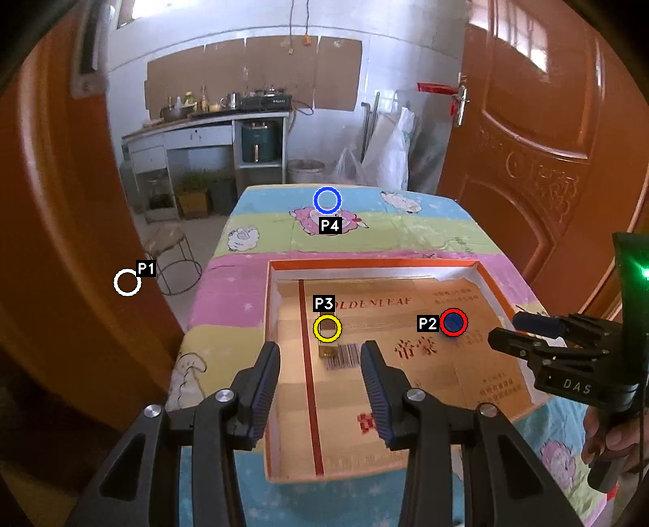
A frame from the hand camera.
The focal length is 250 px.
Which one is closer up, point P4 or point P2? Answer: point P2
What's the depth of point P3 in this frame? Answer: 234 millimeters
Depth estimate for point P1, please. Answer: 150 millimeters
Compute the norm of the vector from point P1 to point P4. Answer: 421 millimeters
